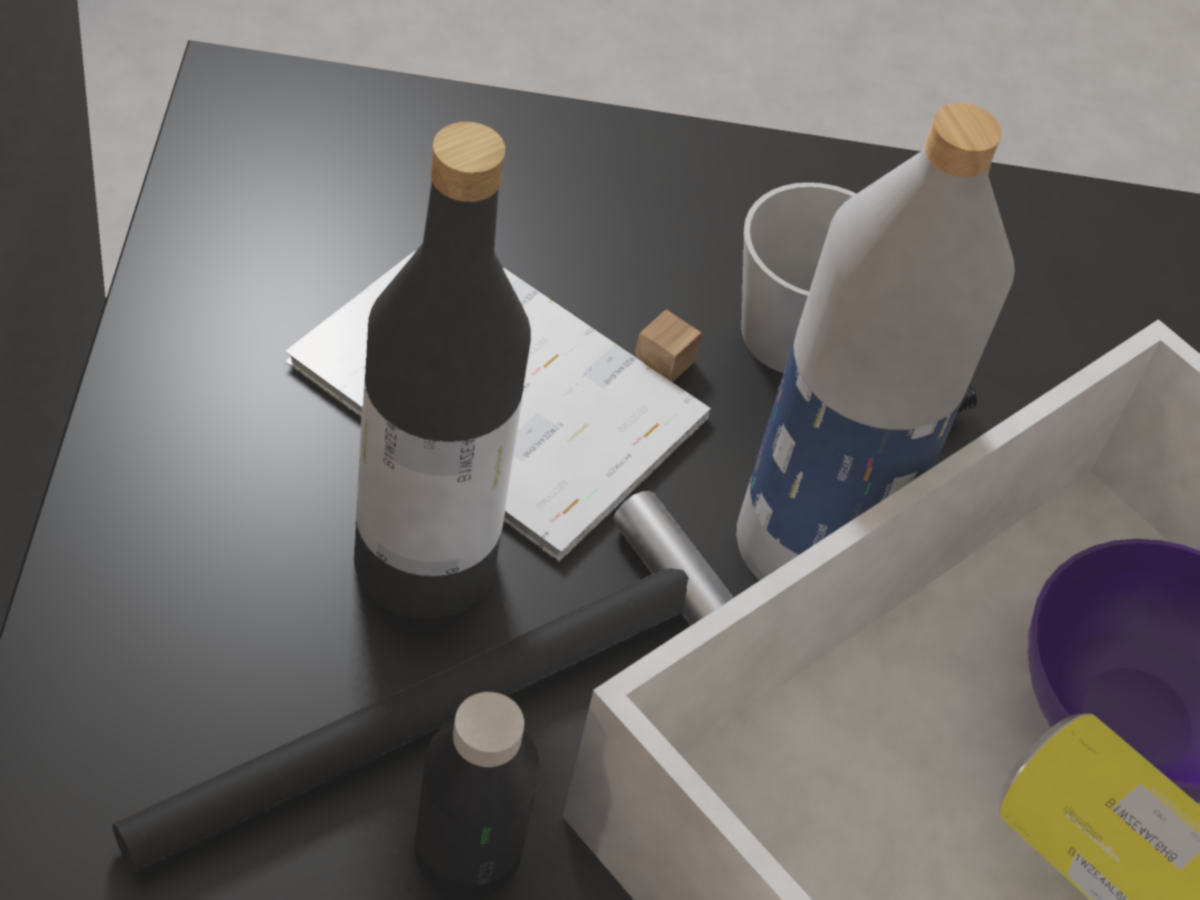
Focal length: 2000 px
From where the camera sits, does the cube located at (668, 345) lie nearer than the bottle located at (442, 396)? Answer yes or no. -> No.
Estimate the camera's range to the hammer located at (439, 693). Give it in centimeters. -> About 98.6 cm.
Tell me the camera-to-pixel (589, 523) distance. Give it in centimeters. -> About 108.2 cm.
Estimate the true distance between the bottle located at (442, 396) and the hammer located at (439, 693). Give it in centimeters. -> About 16.9 cm.
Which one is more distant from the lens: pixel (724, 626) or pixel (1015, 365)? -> Pixel (1015, 365).
